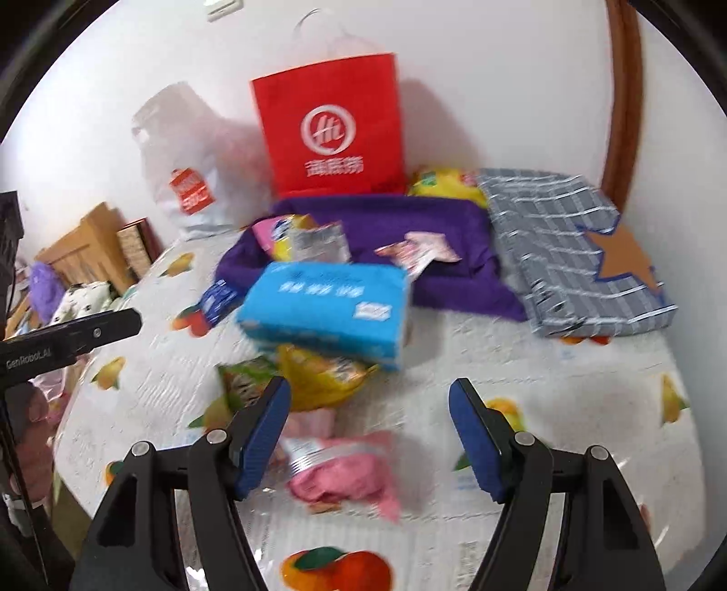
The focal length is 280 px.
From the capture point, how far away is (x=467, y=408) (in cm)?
9.1

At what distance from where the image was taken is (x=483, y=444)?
0.075m

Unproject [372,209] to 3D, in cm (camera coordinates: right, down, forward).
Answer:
(0.5, -16.6, 44.5)

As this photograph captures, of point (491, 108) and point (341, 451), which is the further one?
point (491, 108)

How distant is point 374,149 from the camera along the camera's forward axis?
38.2 centimetres

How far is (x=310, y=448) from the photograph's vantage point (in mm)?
151

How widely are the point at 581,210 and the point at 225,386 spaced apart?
544mm

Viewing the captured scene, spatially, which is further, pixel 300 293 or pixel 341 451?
pixel 300 293

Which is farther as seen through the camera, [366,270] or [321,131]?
[321,131]

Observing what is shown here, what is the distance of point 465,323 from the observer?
283 mm

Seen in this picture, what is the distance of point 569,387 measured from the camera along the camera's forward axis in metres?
0.213

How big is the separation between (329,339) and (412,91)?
469 mm

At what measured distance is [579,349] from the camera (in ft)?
0.781

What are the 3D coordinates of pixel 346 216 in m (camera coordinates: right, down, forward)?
(-0.039, -0.157, 0.454)

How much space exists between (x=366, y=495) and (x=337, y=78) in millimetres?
475

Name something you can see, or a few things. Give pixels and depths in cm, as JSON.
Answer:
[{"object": "pink packet", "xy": [346, 473], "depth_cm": 14.1}]

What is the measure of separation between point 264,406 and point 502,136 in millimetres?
580

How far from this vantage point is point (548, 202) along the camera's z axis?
0.379 m
